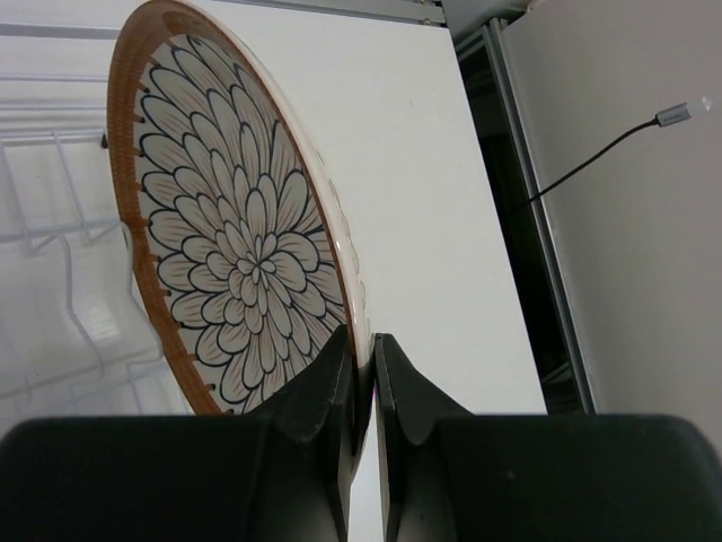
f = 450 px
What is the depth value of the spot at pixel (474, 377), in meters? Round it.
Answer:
0.52 m.
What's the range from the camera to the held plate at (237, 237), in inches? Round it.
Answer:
8 in.
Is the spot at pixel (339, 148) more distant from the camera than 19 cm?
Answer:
Yes.
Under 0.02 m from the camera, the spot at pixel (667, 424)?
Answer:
No.
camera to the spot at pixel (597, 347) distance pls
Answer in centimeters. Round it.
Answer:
74 cm.
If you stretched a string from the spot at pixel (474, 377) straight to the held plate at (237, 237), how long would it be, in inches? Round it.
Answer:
15 in.
